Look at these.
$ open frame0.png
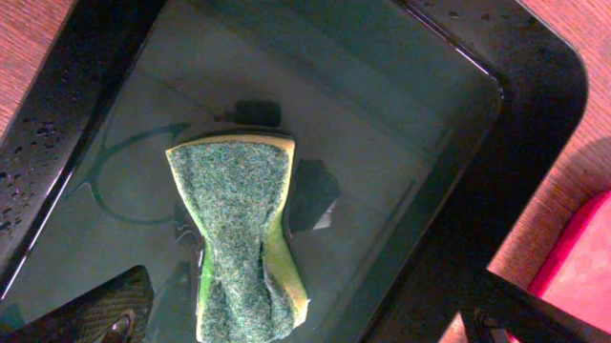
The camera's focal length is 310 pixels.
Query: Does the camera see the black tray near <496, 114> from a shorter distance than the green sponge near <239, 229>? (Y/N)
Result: N
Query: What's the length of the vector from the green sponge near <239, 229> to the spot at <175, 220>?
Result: 4.4 cm
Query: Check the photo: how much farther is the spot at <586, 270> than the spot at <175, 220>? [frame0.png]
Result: 5.2 cm
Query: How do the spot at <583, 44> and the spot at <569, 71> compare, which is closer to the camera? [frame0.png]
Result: the spot at <569, 71>
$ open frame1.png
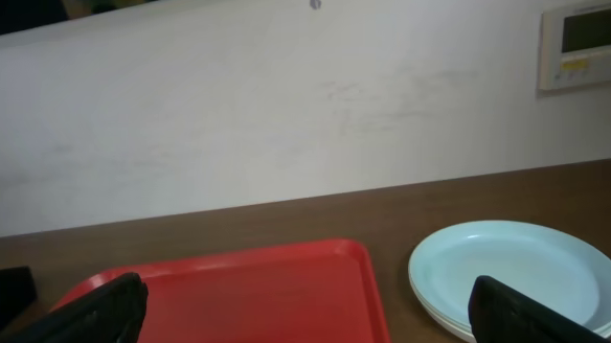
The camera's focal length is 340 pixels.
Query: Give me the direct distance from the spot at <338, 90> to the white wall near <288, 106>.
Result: 9.1 cm
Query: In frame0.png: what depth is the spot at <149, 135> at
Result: 14.4 cm
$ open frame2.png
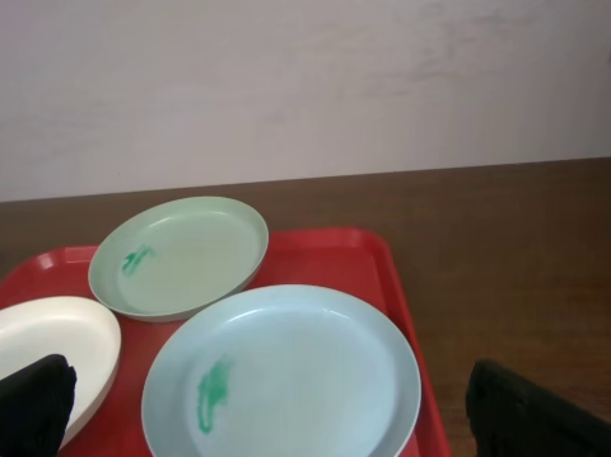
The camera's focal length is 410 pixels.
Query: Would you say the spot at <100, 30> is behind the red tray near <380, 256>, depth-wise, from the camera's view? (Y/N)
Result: Y
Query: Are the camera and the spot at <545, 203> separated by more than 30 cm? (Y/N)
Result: Y
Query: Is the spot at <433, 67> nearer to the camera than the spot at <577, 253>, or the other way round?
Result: the spot at <577, 253>
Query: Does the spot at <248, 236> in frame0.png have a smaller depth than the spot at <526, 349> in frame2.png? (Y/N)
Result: Y
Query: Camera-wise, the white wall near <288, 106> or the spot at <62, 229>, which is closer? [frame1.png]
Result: the white wall near <288, 106>
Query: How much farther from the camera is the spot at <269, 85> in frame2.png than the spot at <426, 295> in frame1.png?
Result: 22.7 cm
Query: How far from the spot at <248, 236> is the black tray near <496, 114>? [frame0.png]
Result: 14.9 cm
